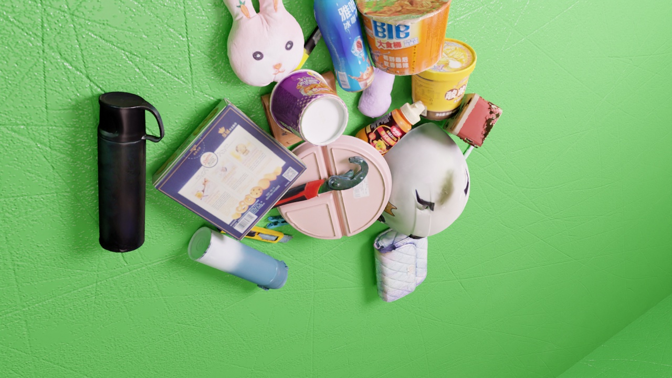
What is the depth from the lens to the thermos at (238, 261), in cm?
93.2
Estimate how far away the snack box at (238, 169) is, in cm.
80.3
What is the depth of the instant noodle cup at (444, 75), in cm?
89.5
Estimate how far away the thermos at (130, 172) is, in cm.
71.9
